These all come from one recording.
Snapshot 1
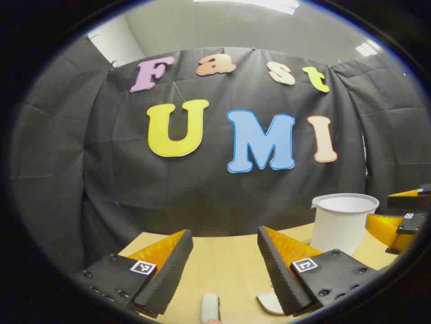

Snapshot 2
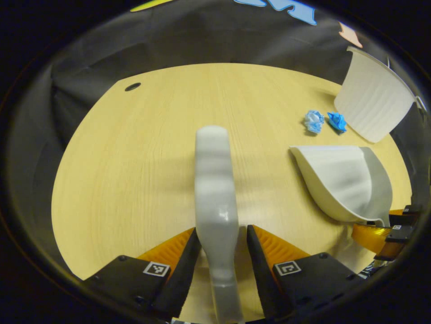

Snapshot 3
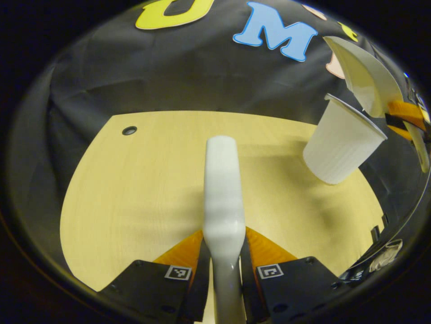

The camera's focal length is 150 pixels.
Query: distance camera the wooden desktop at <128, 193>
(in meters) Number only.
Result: 0.306
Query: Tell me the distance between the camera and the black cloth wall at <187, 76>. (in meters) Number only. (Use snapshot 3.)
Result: 0.457
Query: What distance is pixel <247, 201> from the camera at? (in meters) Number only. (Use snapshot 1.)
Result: 0.683
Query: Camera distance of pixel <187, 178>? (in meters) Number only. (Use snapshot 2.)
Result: 0.184
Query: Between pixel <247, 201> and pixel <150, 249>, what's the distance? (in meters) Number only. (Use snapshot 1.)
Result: 0.645
